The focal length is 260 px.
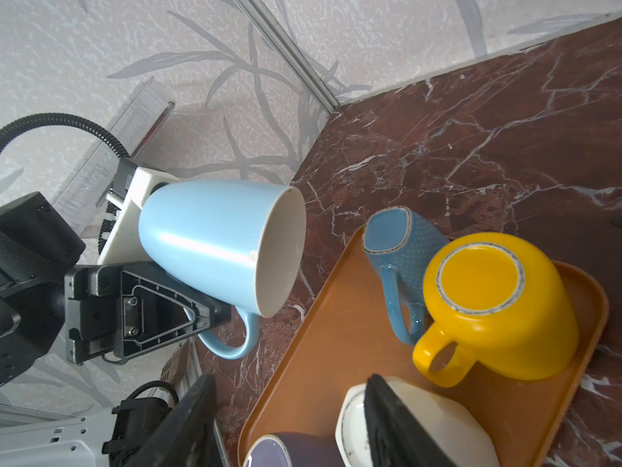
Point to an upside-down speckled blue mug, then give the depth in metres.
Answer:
(399,242), 0.243 metres

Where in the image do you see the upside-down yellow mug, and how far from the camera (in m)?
[488,299], 0.182 m

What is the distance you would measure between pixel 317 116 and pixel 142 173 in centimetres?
68.2

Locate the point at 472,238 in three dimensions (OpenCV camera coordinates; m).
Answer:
(0.121, 0.004, 0.211)

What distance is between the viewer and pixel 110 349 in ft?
0.618

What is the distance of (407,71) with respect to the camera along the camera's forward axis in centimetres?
58.2

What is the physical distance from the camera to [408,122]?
49.7 centimetres

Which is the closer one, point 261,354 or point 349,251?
point 349,251

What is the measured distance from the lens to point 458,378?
0.240 meters

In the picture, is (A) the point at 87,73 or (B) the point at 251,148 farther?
(B) the point at 251,148

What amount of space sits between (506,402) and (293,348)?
0.841 ft

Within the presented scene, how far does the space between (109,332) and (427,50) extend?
0.640 m

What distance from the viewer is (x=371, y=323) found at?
1.118ft

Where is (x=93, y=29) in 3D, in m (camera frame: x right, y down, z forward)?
(-0.433, -0.379, 0.483)

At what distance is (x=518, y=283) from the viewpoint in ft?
0.579

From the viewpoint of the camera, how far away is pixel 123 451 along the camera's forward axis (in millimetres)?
322

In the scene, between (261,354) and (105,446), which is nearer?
(105,446)

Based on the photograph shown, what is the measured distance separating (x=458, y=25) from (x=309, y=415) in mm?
606

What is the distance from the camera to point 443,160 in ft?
1.314
